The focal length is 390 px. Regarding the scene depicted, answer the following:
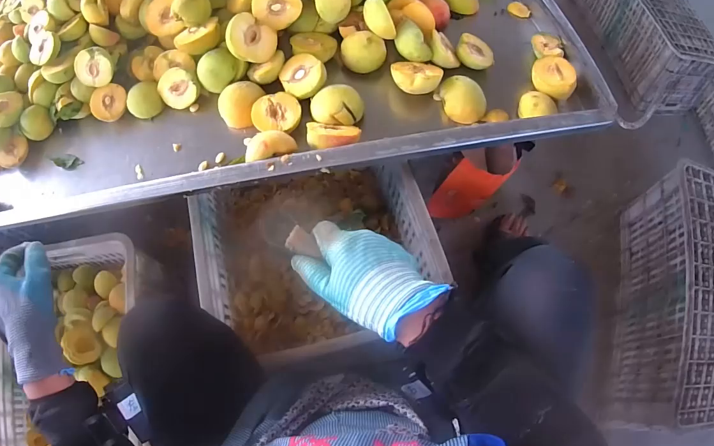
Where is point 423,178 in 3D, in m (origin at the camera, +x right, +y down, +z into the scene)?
(0.101, -0.064, 0.581)

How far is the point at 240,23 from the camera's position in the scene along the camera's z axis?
1.344 ft

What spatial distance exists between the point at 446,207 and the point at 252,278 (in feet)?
1.292

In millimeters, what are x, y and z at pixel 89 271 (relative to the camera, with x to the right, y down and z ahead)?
(-495, 101, 610)

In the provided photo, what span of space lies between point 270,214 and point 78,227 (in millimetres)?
484

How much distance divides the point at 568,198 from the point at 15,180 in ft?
3.721

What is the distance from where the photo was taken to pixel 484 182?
651 millimetres

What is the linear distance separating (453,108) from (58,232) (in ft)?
3.015

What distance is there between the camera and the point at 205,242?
22.46 inches

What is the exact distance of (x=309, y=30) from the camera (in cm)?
48.1

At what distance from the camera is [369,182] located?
824mm

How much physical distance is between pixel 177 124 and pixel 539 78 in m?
0.483

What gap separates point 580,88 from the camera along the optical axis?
0.453 metres

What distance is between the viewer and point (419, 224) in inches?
22.29

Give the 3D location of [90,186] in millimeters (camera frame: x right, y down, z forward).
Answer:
(-354, -46, 437)

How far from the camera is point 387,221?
748mm

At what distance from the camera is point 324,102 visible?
43.9 cm
